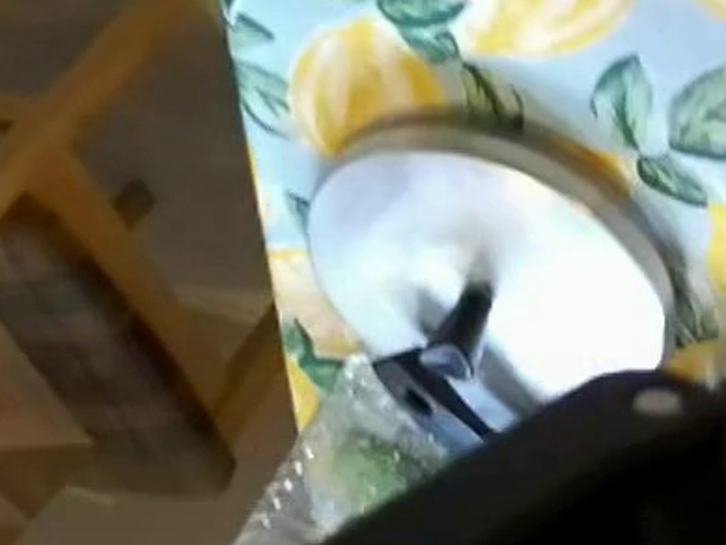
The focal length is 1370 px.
Work out which of the pan lid @ x=491, y=262 and the spot at pixel x=127, y=327 is closer to the camera. Answer in a sentence.
Pretty sure it's the pan lid @ x=491, y=262.
Work out which of the spot at pixel x=693, y=23 and the spot at pixel x=398, y=280 is closer to the camera. Answer in a sentence.
Pretty sure it's the spot at pixel x=693, y=23.
Work out which of the spot at pixel x=64, y=346 and the spot at pixel x=558, y=256 is closer to the camera. Answer in a sentence.
Pretty sure it's the spot at pixel x=558, y=256.
Work out which of the spot at pixel x=316, y=249 and the spot at pixel x=611, y=467 is closer to the camera. Answer in a sentence.
Pretty sure it's the spot at pixel x=611, y=467.
What is the Euclidean distance between the spot at pixel x=558, y=256 and the pan lid @ x=491, y=262 (centimeters)? Answer in a sentence.
That's roughly 2.9 centimeters.
What is the distance between the spot at pixel x=693, y=23 and the spot at pixel x=316, y=249, measured point to point (centimeters)? Tell me briefly.
Around 20.0 centimeters, point to point.
Roughly how far is the spot at pixel x=398, y=280 from the spot at pixel x=611, y=467 in the actual scene (centimeters)? Answer in a sentence.
That's roughly 44.8 centimeters.
